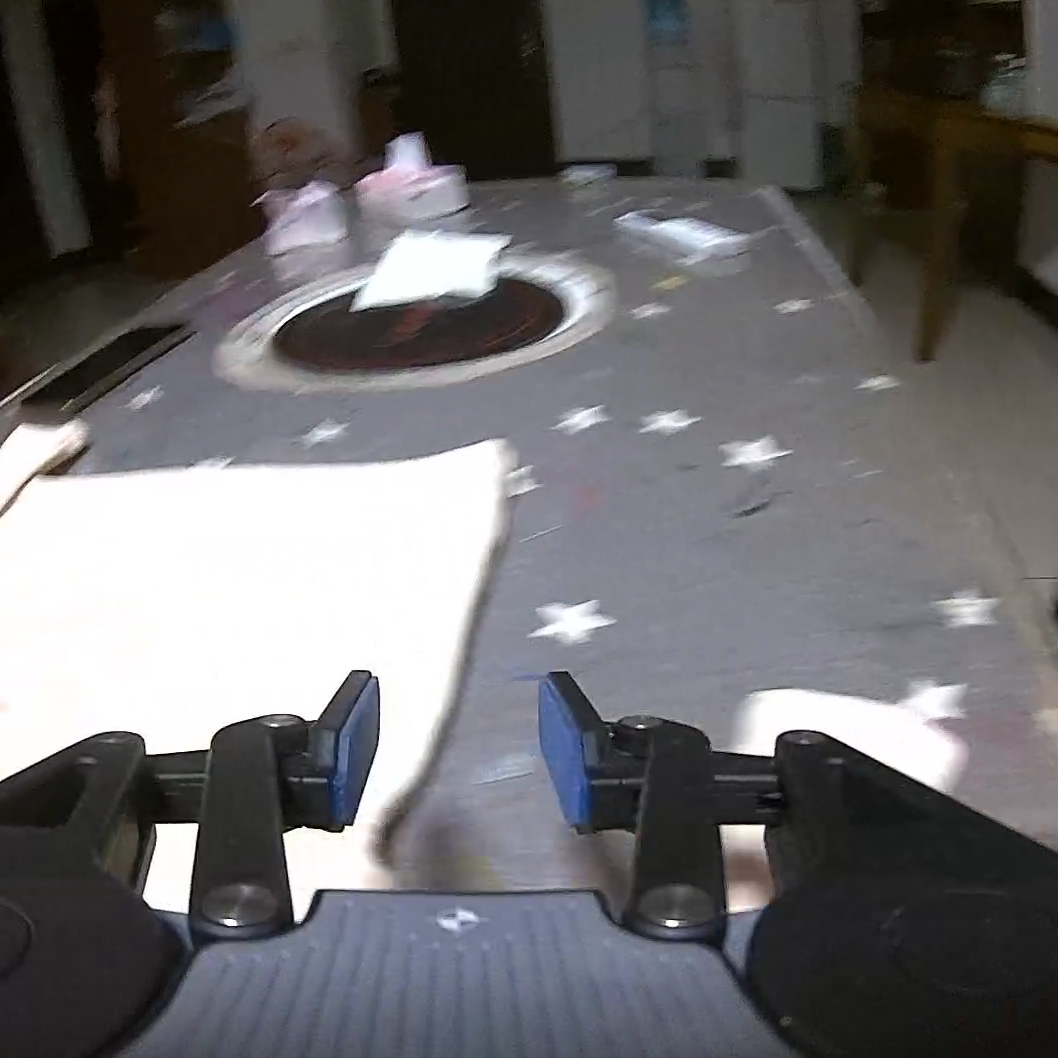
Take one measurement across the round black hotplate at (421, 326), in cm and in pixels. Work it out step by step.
Actual size ≈ 22.6 cm
Edge pixels: (274, 339), (564, 314)
Size in the image = sqrt((564 - 274)^2 + (339 - 314)^2) = 291 px
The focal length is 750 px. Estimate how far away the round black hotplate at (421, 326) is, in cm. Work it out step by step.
Distance from the camera = focal length * actual size / size in the image = 750 * 22.6 / 291 = 58.2 cm
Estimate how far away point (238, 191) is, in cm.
381.4
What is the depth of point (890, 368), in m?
0.41
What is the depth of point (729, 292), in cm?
54.1
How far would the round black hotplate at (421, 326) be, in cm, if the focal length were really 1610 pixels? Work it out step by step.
Distance from the camera = focal length * actual size / size in the image = 1610 * 22.6 / 291 = 125.0 cm
